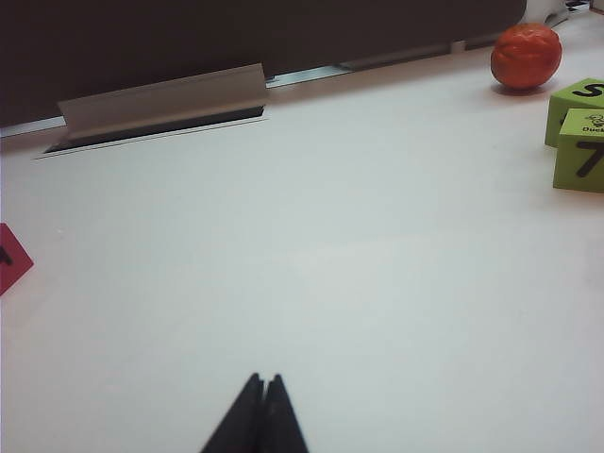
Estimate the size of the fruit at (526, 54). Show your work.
Actual size ≈ 7.2 cm
Endpoints: (526, 24), (526, 89)
Apparent size = 89 - 24 = 65 px
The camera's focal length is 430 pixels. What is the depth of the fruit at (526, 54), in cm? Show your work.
Distance from the camera = focal length × actual size / apparent size = 430 × 7.2 / 65 = 47.6 cm
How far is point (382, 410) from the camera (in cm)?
22.7
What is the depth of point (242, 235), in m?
0.390
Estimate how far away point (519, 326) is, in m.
0.254
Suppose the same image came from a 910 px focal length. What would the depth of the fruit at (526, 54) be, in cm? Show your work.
Distance from the camera = focal length × actual size / apparent size = 910 × 7.2 / 65 = 100.8 cm
